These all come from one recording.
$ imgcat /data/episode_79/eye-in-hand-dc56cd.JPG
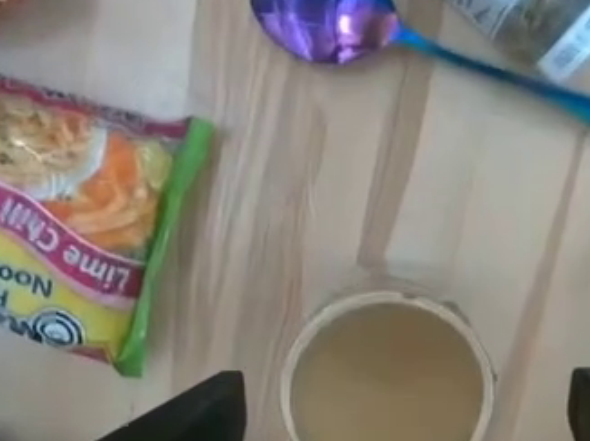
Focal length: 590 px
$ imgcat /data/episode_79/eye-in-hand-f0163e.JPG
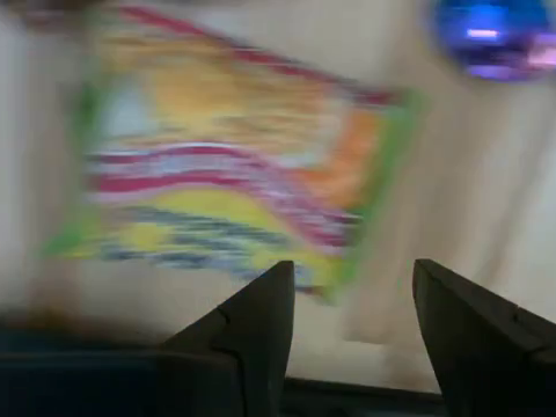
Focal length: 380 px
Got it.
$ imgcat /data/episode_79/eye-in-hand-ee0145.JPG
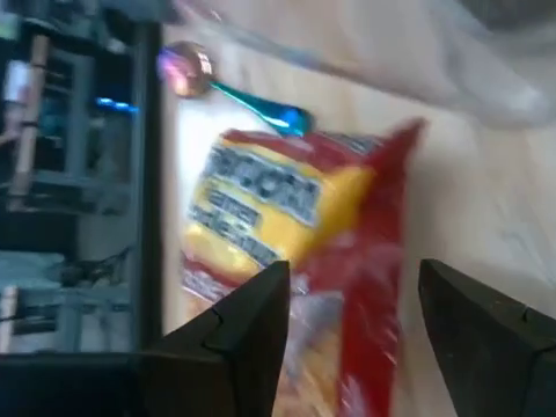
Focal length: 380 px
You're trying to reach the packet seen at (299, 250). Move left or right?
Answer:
left
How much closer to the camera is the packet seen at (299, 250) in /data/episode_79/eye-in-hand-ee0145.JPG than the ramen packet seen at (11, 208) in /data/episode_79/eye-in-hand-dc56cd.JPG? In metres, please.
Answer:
0.108 meters
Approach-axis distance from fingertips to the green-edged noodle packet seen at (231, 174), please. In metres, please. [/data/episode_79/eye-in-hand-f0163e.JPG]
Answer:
0.045 meters
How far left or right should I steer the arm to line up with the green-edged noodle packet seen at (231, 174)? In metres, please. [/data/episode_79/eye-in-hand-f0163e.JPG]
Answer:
0.047 meters left
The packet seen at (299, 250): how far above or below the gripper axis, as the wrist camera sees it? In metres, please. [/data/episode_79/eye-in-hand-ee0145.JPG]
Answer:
0.005 meters up
